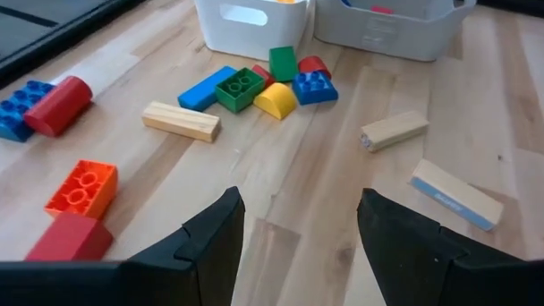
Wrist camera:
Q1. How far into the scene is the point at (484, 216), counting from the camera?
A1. ~23.9 centimetres

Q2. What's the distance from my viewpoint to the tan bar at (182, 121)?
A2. ~28.5 centimetres

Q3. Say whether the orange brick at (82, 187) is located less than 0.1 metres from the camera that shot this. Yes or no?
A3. no

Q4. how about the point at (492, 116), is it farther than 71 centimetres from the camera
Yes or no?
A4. no

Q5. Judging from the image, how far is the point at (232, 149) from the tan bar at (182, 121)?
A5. ~5.7 centimetres

